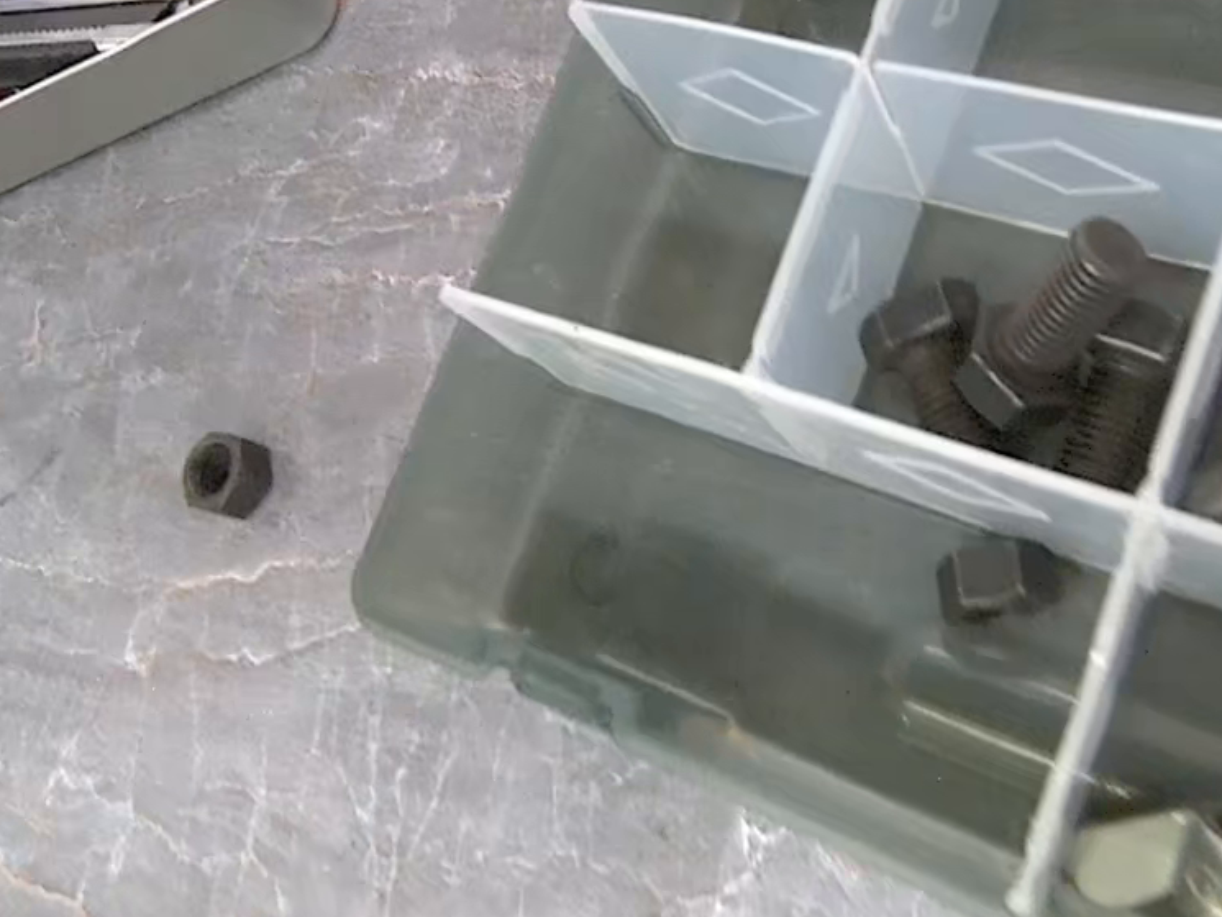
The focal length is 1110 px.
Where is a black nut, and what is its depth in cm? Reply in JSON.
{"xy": [1003, 573], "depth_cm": 21.5}
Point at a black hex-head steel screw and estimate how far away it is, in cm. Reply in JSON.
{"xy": [916, 335], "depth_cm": 22.9}
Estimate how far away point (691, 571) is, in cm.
26.0
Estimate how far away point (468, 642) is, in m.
0.235
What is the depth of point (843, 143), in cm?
20.8
